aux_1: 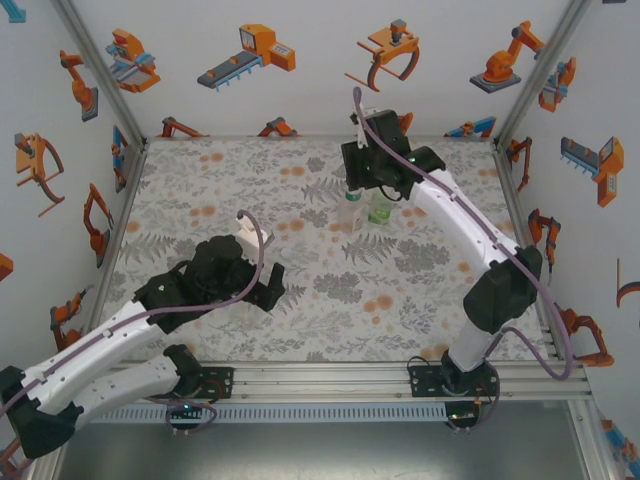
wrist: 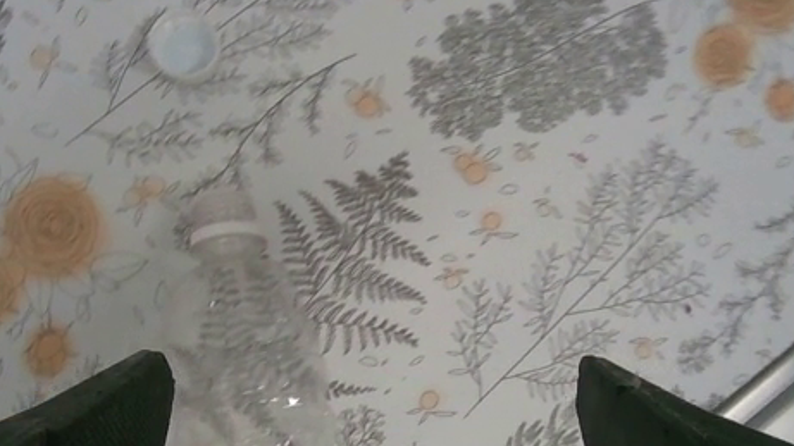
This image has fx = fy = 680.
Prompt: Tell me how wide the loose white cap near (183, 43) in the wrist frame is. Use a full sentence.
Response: The true width of the loose white cap near (183, 43) in the wrist frame is 1.3 inches.

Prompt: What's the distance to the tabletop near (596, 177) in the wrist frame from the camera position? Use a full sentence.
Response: The camera is separated from the tabletop near (596, 177) in the wrist frame by 12.9 inches.

